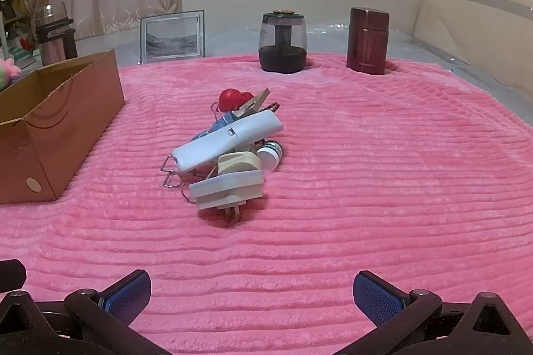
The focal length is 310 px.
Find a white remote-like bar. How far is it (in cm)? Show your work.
Position in the image: (228, 145)
Opposite edges: (174, 162), (278, 118)
Size in pixels = √((278 - 174)² + (162 - 118)²) = 113 px
True size ≈ 14.3 cm
Depth = focal length · true size / size in pixels = 310 · 14.3 / 113 = 39.2 cm
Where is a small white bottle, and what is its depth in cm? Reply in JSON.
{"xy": [271, 156], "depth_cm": 38.3}
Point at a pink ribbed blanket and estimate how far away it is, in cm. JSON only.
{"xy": [378, 178], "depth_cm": 38.2}
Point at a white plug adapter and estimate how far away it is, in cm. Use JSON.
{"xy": [229, 191], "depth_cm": 30.3}
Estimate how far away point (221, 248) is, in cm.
29.7
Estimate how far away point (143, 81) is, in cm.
69.1
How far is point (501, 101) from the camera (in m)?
0.648
